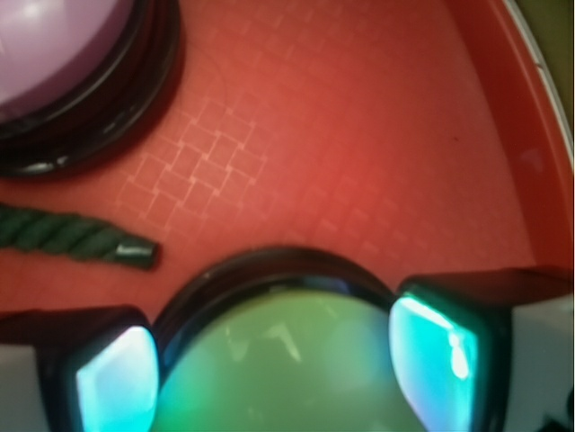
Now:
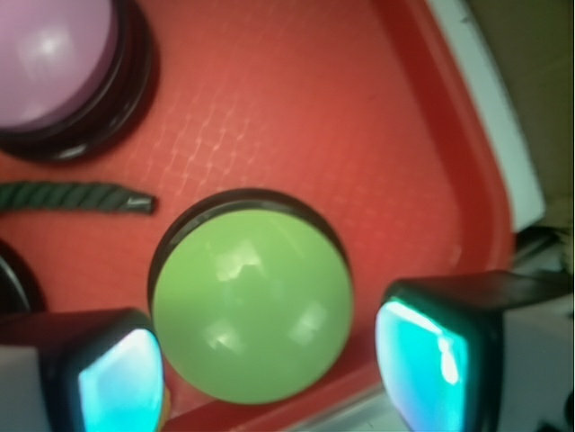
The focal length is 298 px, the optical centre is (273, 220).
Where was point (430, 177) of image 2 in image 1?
[513, 247]
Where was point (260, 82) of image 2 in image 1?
[320, 99]
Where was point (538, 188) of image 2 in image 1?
out of view
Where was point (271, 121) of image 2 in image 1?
[331, 153]
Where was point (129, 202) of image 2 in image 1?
[119, 249]
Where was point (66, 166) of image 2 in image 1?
[28, 184]
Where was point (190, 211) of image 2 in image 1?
[210, 277]
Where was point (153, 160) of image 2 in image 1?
[160, 189]
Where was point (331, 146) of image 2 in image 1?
[403, 195]
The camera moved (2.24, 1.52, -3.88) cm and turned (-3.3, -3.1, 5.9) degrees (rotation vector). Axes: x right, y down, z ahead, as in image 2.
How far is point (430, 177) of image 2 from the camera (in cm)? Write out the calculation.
Same point in image 1: (513, 247)
Lens distortion: too large to triangulate
Depth ~ 14.3 cm
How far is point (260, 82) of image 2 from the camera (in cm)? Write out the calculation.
Same point in image 1: (320, 99)
Lens distortion: small
Corrected for the turn = (320, 99) rotated by (3.3, 3.1, -5.9) degrees = (324, 72)
Disparity in x = 324 - 260 = 64 px
Pixels from centre = 324 - 273 = 51 px
Depth = (focal length * move right - pixels from centre * move ahead) / disparity = (298 * 2.24 - 51 * (-3.88)) / 64 = (667.52 - (-197.88)) / 64 = 865.4 / 64 = 13.5 cm
